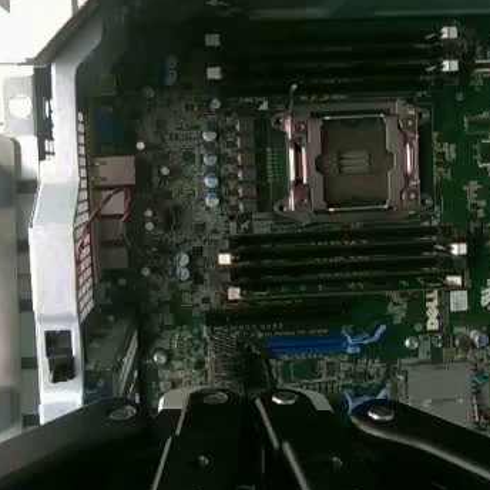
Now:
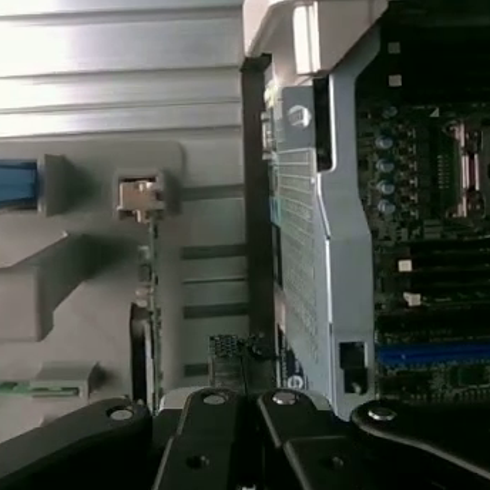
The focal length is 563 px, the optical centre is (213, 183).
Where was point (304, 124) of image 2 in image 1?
[25, 113]
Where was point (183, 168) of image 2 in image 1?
[16, 161]
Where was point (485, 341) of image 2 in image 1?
[315, 335]
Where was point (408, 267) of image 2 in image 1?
[227, 260]
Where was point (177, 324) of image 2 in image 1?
[11, 317]
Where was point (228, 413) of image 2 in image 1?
on the gripper
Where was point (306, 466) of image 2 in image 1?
on the gripper
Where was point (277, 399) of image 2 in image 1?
on the gripper
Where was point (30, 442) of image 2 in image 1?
on the gripper
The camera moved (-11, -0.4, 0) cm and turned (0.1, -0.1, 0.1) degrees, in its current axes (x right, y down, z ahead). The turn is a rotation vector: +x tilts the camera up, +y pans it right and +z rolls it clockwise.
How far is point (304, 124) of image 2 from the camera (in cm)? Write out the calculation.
In image 1: (25, 113)
Lens distortion: small
Without the rotation = (25, 113) rotated by (-0.1, 0.1, -0.1) degrees = (26, 114)
Disparity in x = 26 - 304 = -278 px
Pixels from centre = 26 - 213 = -187 px
Depth = (focal length · move right - pixels from centre · move ahead) / disparity = (563 · (-11) - (-187) · 0) / (-278) = (-6193 - 0) / (-278) = -6193 / (-278) = 22.3 cm
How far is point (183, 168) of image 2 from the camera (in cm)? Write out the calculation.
In image 1: (16, 161)
Lens distortion: small
Without the rotation = (16, 161) rotated by (-0.1, 0.1, -0.1) degrees = (17, 162)
Disparity in x = 17 - 183 = -166 px
Pixels from centre = 17 - 213 = -196 px
Depth = (focal length · move right - pixels from centre · move ahead) / disparity = (563 · (-11) - (-196) · 0) / (-166) = (-6193 - 0) / (-166) = -6193 / (-166) = 37.3 cm
